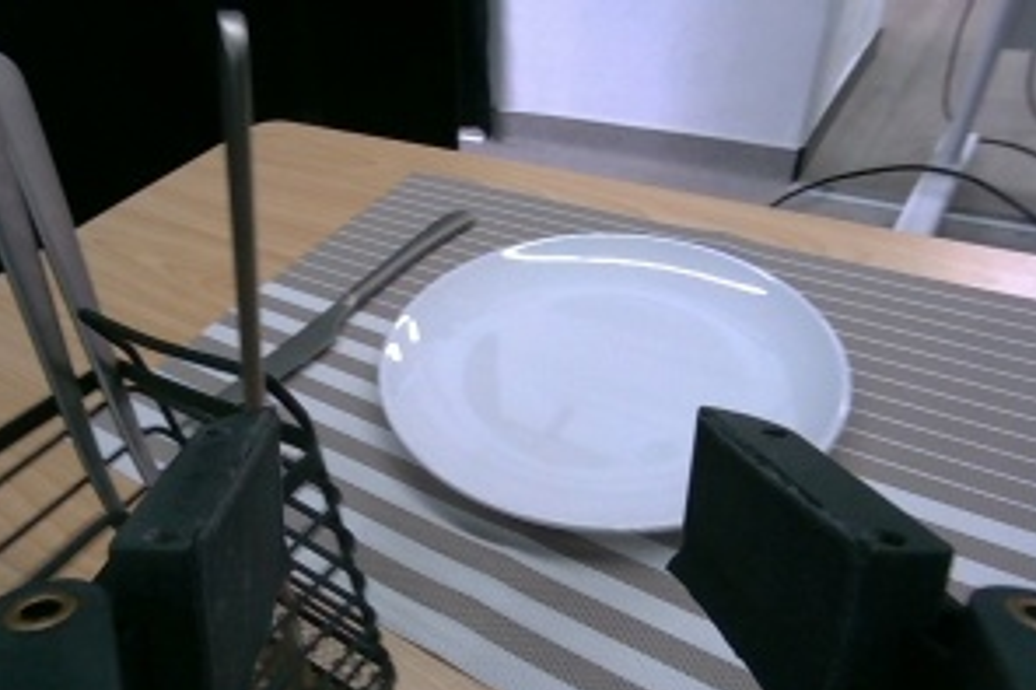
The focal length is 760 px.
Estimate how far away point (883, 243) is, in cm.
40.4
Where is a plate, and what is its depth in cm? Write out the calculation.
Location: (614, 369)
Opposite edges: (379, 383), (852, 383)
Size in pixels = 852 - 379 = 473 px
Physical size: about 19.7 cm
Distance = focal length * physical size / size in pixels = 760 * 19.7 / 473 = 31.7 cm
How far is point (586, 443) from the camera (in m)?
0.321
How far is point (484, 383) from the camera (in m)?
0.355
